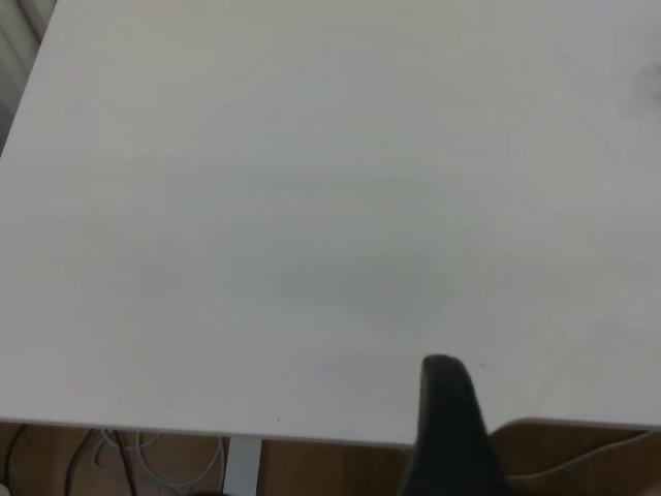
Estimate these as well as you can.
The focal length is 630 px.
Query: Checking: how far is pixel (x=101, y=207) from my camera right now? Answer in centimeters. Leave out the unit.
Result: 53.7
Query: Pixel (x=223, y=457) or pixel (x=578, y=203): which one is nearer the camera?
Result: pixel (x=578, y=203)
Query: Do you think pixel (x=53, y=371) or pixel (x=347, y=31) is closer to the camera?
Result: pixel (x=53, y=371)
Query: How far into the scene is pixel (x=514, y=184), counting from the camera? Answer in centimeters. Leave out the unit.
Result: 53.8
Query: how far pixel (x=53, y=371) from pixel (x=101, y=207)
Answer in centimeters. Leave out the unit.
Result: 14.2
